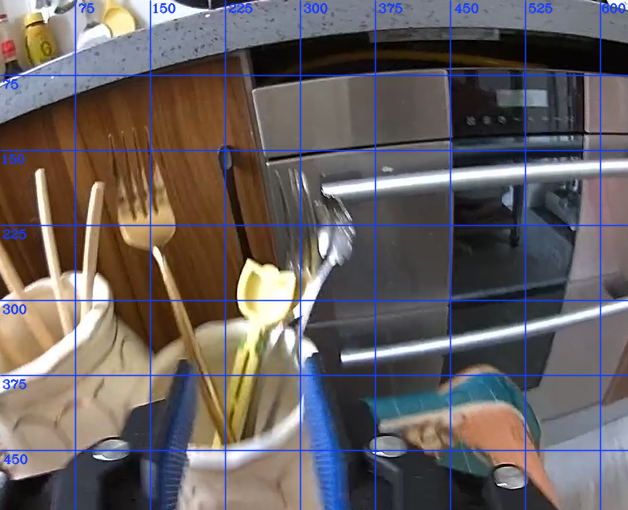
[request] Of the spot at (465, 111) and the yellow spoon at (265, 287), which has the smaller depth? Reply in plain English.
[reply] Pretty sure it's the yellow spoon at (265, 287).
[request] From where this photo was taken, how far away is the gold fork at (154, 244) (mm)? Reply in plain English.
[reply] Somewhere near 188mm.
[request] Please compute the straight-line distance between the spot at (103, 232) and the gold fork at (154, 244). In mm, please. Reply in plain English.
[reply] Roughly 298mm.
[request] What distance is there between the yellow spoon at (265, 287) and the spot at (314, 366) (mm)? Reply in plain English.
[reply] My estimate is 73mm.
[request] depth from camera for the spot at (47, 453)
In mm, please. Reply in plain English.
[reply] Depth: 130mm.
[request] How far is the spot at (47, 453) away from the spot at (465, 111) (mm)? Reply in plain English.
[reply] Straight line: 447mm.
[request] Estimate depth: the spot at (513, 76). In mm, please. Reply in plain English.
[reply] It's 384mm away.
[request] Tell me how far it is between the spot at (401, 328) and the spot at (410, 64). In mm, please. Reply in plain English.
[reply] 317mm or so.
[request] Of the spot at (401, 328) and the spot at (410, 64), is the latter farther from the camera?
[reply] no
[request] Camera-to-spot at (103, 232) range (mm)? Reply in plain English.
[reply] I'd say 434mm.
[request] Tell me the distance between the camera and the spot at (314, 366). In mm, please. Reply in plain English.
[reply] Roughly 113mm.
